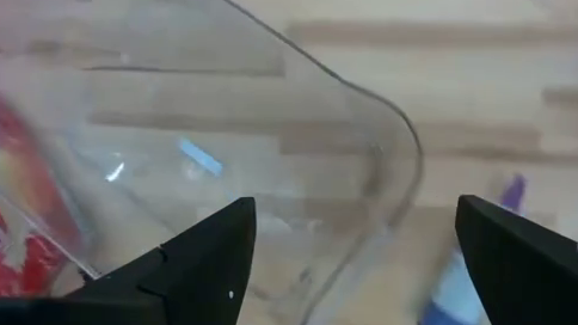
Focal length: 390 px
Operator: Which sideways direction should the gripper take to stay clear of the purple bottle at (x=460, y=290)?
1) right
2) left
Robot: 2
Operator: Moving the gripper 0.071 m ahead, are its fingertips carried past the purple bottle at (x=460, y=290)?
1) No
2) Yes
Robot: 1
